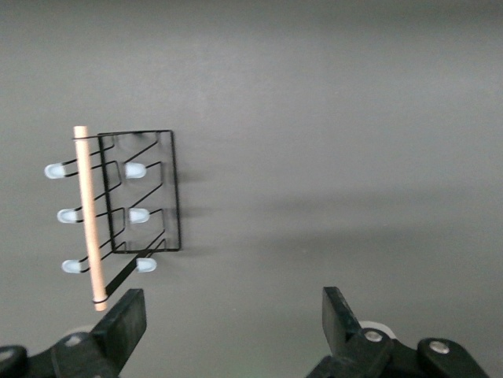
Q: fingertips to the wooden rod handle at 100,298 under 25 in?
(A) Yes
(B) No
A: A
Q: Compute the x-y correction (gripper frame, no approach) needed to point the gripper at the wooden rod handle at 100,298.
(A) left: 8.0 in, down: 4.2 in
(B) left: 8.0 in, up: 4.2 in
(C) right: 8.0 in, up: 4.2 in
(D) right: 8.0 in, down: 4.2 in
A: A
